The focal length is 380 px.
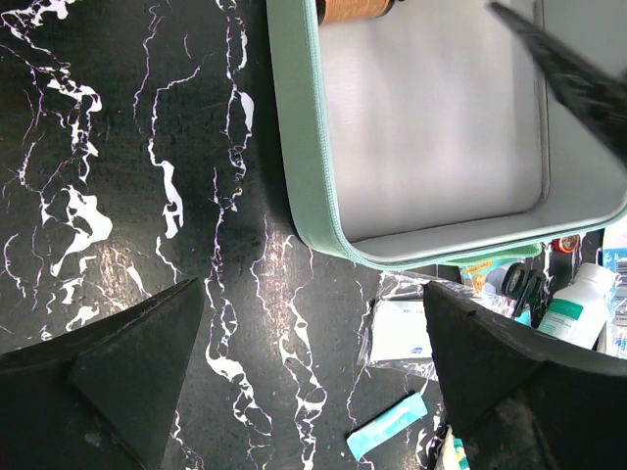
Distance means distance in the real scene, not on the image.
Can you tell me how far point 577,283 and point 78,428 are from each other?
1.300 ft

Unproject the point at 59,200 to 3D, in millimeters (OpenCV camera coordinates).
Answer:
(-162, -24, 240)

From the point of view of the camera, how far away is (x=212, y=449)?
0.285 meters

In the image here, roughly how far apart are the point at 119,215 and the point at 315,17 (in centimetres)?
17.3

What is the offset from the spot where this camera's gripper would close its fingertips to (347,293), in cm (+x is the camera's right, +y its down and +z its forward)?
(2.8, 2.5, 15.9)

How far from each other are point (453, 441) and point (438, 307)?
27.8 centimetres

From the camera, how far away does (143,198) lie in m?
0.256

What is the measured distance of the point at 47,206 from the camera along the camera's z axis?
0.239m

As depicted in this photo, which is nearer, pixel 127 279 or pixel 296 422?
pixel 127 279

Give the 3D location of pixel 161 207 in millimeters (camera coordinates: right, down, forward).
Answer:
(-105, -21, 260)

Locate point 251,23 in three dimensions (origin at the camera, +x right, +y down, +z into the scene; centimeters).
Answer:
(-4.5, -15.2, 26.8)

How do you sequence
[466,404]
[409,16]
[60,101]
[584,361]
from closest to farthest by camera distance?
[584,361] < [466,404] < [60,101] < [409,16]

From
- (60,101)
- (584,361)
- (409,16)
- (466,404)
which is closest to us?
(584,361)

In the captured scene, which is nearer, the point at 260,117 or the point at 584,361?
the point at 584,361

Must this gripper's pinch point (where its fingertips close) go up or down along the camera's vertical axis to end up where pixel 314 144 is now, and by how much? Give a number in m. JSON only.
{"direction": "up", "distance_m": 0.072}

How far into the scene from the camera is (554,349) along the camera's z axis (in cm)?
8.0

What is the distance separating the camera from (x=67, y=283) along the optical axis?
246 millimetres

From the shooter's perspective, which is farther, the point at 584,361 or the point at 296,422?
the point at 296,422

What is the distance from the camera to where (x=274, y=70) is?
0.263 meters

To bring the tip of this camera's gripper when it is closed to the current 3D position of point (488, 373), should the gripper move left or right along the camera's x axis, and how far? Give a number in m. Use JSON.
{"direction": "right", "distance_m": 0.044}

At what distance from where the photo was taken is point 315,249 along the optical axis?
281 millimetres

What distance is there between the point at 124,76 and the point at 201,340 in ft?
0.610

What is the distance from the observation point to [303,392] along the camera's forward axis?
0.996 feet

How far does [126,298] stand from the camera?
10.14 inches

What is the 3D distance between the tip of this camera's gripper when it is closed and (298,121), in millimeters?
124

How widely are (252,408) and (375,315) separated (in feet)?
0.396

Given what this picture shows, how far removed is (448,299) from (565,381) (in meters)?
0.058
